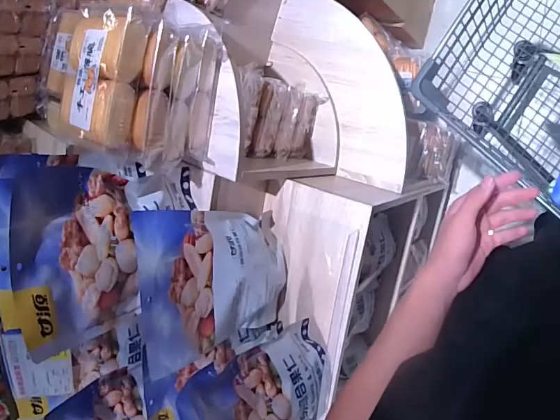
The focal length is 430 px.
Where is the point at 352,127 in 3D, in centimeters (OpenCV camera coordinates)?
(14.7, -16.9, 85.4)

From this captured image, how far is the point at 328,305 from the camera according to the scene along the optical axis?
71.6cm

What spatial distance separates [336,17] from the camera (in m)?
0.837

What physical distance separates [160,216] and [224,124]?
6.58 inches

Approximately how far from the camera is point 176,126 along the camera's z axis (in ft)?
1.840

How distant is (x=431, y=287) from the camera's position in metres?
0.410

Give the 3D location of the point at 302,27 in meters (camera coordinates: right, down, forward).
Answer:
(0.034, -0.399, 0.891)

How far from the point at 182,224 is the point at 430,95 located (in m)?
0.406

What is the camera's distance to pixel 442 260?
40.7cm

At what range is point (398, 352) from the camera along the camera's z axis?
0.414 metres

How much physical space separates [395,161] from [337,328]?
34.5cm

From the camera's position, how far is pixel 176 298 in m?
0.546

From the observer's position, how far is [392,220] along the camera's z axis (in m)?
0.965

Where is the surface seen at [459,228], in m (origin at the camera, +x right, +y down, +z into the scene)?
(0.176, 0.021, 0.398)

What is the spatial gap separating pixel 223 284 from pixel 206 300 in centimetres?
3.6

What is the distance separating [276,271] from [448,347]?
0.306m

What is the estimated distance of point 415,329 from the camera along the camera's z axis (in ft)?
1.353
